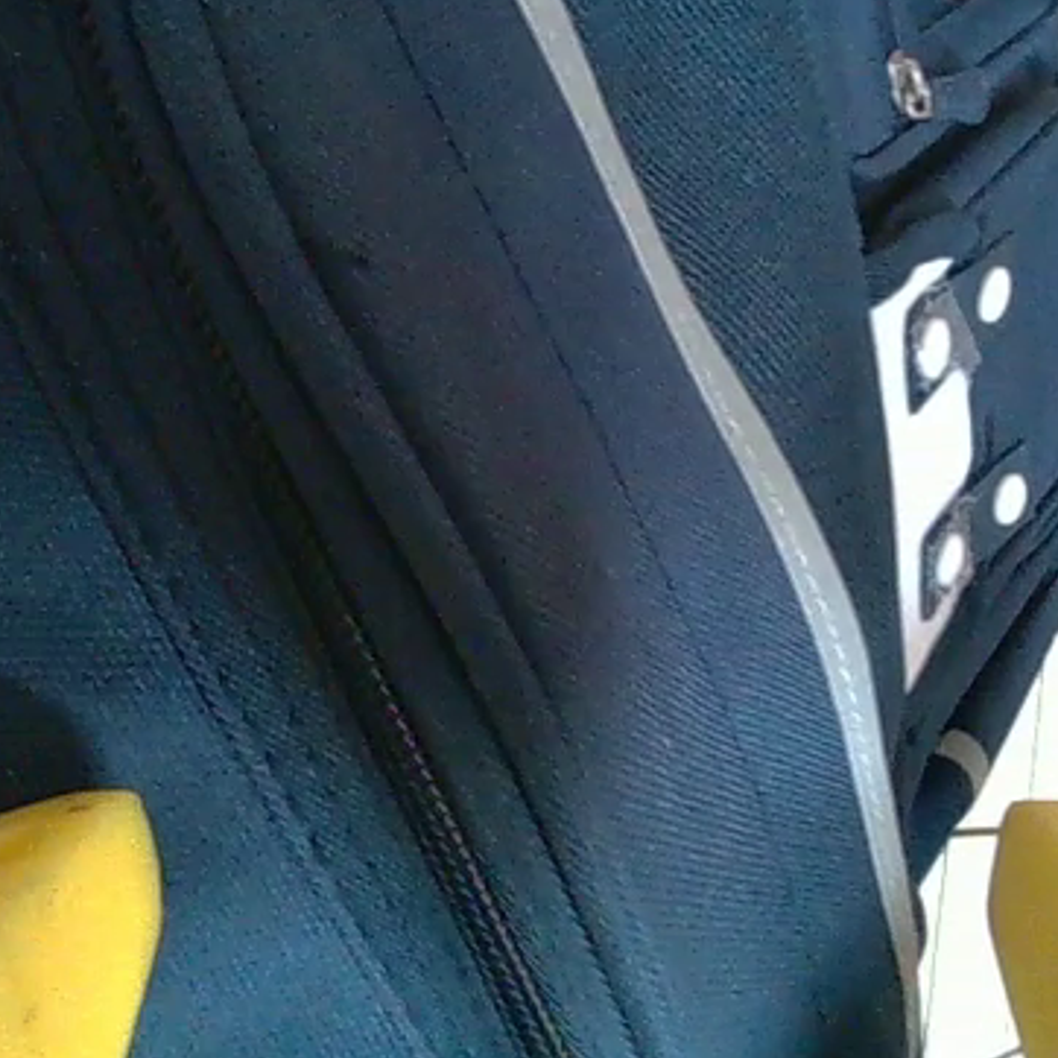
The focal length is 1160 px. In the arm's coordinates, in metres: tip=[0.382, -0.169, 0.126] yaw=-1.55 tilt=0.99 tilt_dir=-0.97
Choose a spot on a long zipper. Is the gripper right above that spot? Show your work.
Long zipper: at (416, 778)
Going straight down, the gripper lands at: (438, 818)
Error right in the picture: about -0.002 m
Error up in the picture: about 0.004 m
Picture right, in the arm's axes = (cos(yaw), sin(yaw)) = (cos(-1.55), sin(-1.55)) = (0.021, -1.000)
Picture up, in the arm's axes = (-sin(yaw), cos(yaw)) = (1.000, 0.021)
Move = error right * picture right + error up * picture up = -0.002 * (0.021, -1.000) + 0.004 * (1.000, 0.021) = (0.004, 0.002) m
Target = tip + move = (0.382, -0.169) + (0.004, 0.002) = (0.386, -0.167) m
Length of the move = sqrt(0.004^2 + 0.002^2) = 0.004 m
Lined up (within 0.02 m)? 0.004 < 0.02, so yes
